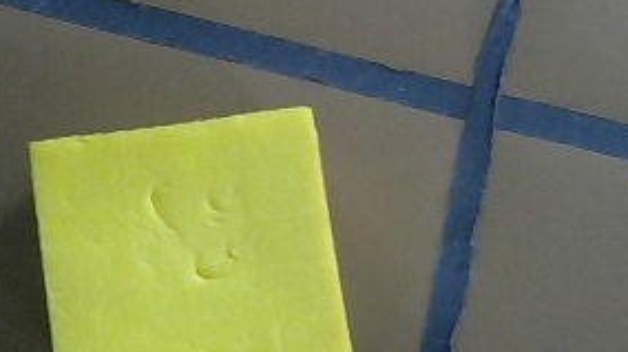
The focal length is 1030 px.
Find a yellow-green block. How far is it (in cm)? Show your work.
Location: (186, 231)
Edge pixels: (50, 295), (331, 249)
Size in the image = sqrt((331 - 50)**2 + (295 - 249)**2) = 285 px
Real size ~ 5.8 cm
Distance from the camera = focal length * real size / size in the image = 1030 * 5.8 / 285 = 21.0 cm
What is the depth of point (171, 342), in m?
0.21
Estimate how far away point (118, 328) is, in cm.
20.6
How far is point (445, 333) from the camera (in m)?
0.27
